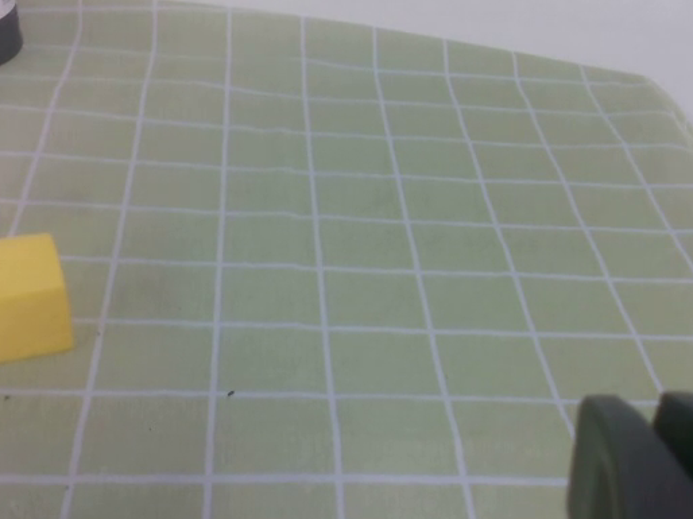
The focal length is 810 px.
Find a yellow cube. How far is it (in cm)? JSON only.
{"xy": [12, 283], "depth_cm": 31.3}
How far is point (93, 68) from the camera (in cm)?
51.0
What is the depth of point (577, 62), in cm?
60.2
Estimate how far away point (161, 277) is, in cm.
37.8
